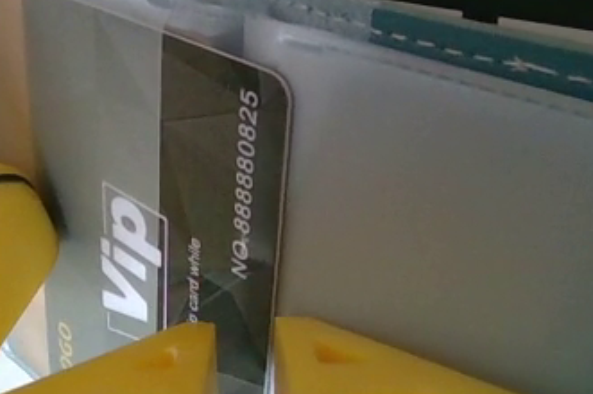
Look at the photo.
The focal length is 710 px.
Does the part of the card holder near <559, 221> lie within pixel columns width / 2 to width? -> yes
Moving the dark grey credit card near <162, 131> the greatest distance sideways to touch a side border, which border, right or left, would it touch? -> right
